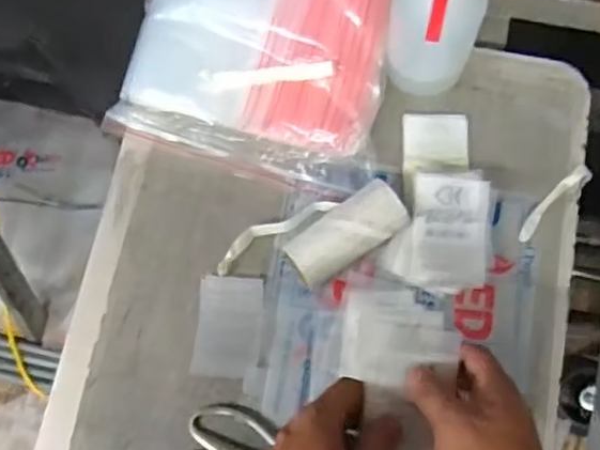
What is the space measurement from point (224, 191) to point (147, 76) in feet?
0.399

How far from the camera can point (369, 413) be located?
44.9 centimetres

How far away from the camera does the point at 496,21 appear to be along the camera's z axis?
63.3 centimetres

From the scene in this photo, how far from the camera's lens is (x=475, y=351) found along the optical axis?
45.5 centimetres

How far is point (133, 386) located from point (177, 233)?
13.2 cm

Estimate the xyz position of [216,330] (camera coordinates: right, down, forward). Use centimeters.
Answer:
(-6.9, 8.8, 55.2)

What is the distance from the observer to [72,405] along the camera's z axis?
548 millimetres

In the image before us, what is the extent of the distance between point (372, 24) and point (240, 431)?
14.12 inches

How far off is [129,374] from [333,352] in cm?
17.0

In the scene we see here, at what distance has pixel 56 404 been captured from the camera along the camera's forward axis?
0.548 m

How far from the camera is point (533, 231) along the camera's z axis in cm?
55.7

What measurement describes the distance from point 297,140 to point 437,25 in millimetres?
170

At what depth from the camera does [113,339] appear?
56.3cm

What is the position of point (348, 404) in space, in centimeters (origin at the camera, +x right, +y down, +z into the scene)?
(3.2, 12.1, 44.0)

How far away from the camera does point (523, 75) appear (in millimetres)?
596

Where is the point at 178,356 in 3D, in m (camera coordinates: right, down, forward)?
(-0.102, 0.110, 0.558)

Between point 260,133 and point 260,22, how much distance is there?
0.096 meters

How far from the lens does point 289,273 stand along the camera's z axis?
566 mm
